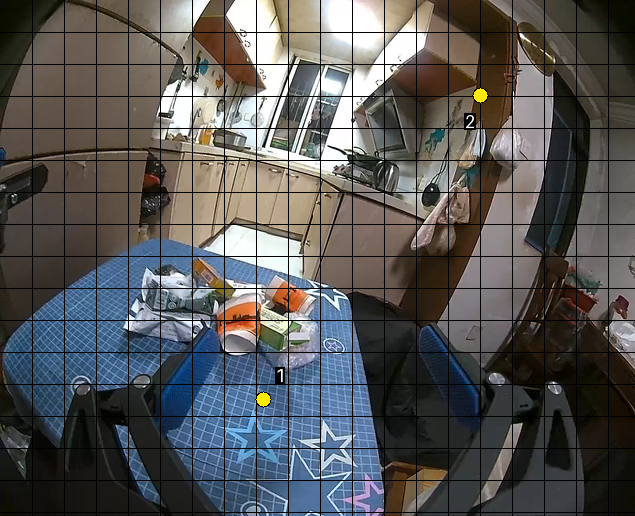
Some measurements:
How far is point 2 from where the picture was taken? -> 83.2 centimetres
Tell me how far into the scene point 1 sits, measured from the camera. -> 28.1 centimetres
